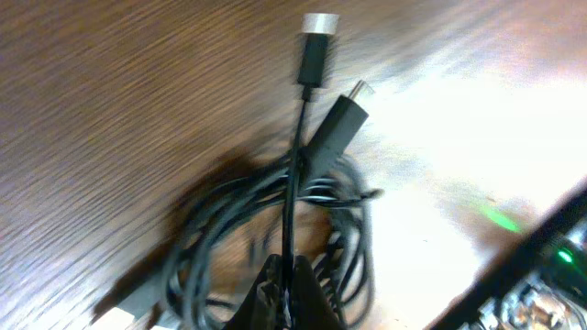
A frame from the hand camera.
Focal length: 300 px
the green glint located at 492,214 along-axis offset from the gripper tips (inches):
7
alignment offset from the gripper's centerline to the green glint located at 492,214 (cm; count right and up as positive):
20, -11
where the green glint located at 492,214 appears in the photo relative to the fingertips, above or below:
above
